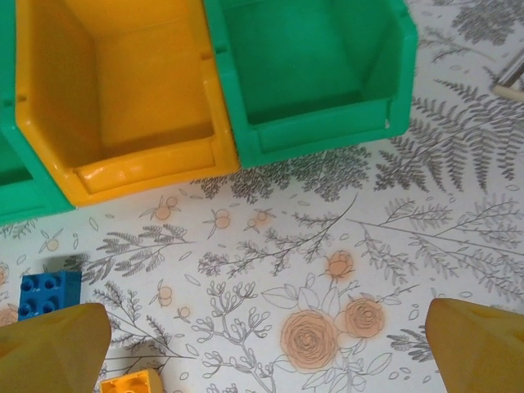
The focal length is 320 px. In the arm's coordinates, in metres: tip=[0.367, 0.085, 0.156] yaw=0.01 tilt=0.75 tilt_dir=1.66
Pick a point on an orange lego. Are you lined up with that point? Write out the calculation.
Orange lego: at (144, 381)
Going straight down, the gripper lands at: (282, 306)
Error right in the image ≈ -0.090 m
Error up in the image ≈ -0.044 m
Image right, in the arm's axes = (cos(yaw), sin(yaw)) = (cos(0.01), sin(0.01)) = (1.000, 0.010)
Image up, in the arm's axes = (-sin(yaw), cos(yaw)) = (-0.010, 1.000)
Move = error right * image right + error up * image up = -0.090 * (1.000, 0.010) + (-0.044) * (-0.010, 1.000) = (-0.090, -0.045) m
Target = tip + move = (0.367, 0.085) + (-0.090, -0.045) = (0.277, 0.040) m
Distance to move = sqrt((-0.090)^2 + (-0.045)^2) = 0.101 m
Lined up (within 0.02 m)? 0.101 >= 0.02, so no
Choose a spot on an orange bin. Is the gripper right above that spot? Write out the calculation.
Orange bin: at (123, 115)
Going straight down, the gripper lands at: (282, 306)
Error right in the image ≈ -0.128 m
Error up in the image ≈ 0.155 m
Image right, in the arm's axes = (cos(yaw), sin(yaw)) = (cos(0.01), sin(0.01)) = (1.000, 0.010)
Image up, in the arm's axes = (-sin(yaw), cos(yaw)) = (-0.010, 1.000)
Move = error right * image right + error up * image up = -0.128 * (1.000, 0.010) + 0.155 * (-0.010, 1.000) = (-0.130, 0.154) m
Target = tip + move = (0.367, 0.085) + (-0.130, 0.154) = (0.237, 0.239) m
Distance to move = sqrt((-0.130)^2 + 0.154^2) = 0.202 m
Lined up (within 0.02 m)? 0.202 >= 0.02, so no
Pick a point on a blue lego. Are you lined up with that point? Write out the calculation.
Blue lego: at (46, 292)
Going straight down, the gripper lands at: (282, 306)
Error right in the image ≈ -0.162 m
Error up in the image ≈ 0.012 m
Image right, in the arm's axes = (cos(yaw), sin(yaw)) = (cos(0.01), sin(0.01)) = (1.000, 0.010)
Image up, in the arm's axes = (-sin(yaw), cos(yaw)) = (-0.010, 1.000)
Move = error right * image right + error up * image up = -0.162 * (1.000, 0.010) + 0.012 * (-0.010, 1.000) = (-0.162, 0.010) m
Target = tip + move = (0.367, 0.085) + (-0.162, 0.010) = (0.205, 0.095) m
Distance to move = sqrt((-0.162)^2 + 0.010^2) = 0.162 m
Lined up (within 0.02 m)? 0.162 >= 0.02, so no
